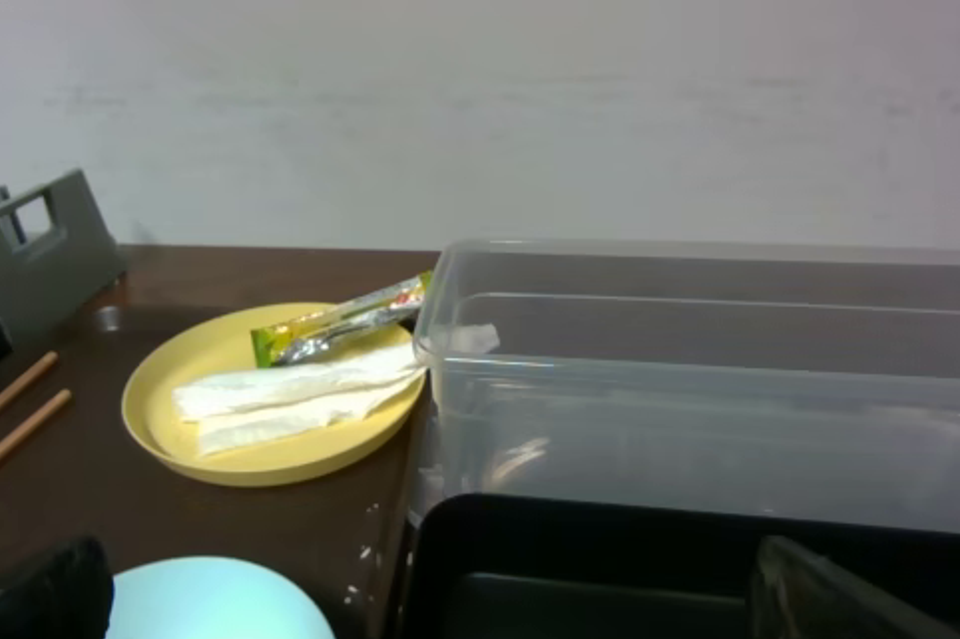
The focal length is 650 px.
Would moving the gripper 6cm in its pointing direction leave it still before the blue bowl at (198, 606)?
Yes.
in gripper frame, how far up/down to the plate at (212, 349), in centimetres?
11.2 down
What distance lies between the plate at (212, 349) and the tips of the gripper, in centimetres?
38.6
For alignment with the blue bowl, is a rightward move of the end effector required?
No.
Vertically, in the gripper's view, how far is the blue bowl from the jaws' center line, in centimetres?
11.5 down
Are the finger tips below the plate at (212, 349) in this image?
Yes.
